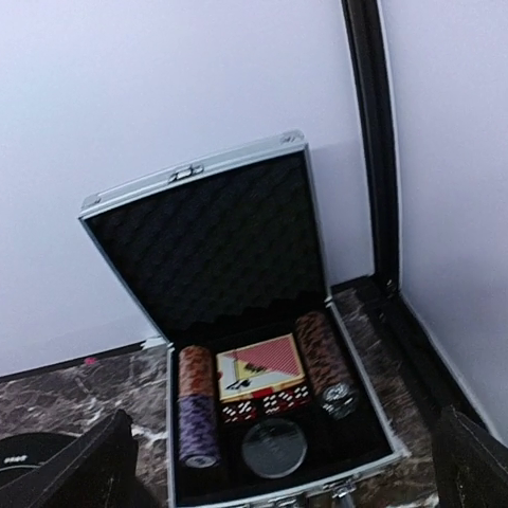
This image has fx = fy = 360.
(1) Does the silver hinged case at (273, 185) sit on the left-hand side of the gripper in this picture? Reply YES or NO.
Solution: YES
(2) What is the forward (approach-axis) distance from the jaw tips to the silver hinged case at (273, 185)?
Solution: 24.0 cm from the fingertips.
